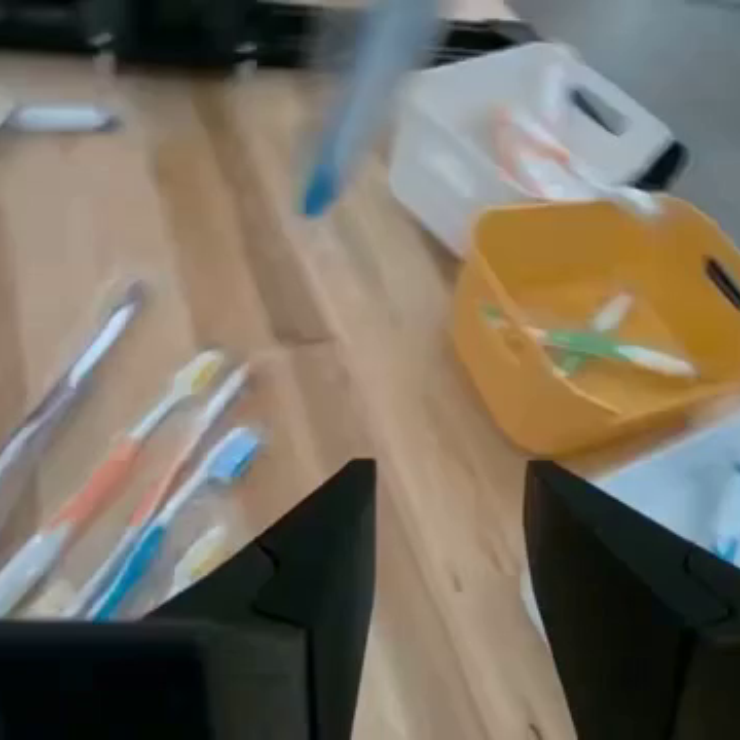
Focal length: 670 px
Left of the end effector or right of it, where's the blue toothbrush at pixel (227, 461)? left
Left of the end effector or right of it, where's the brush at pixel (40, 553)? left
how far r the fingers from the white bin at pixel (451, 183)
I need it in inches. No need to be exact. about 15 in
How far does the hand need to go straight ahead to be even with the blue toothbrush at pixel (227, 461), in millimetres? about 194 mm
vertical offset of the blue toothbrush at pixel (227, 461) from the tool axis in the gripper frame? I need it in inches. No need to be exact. 4 in down
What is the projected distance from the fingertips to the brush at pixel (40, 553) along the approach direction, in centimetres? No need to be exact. about 14 cm
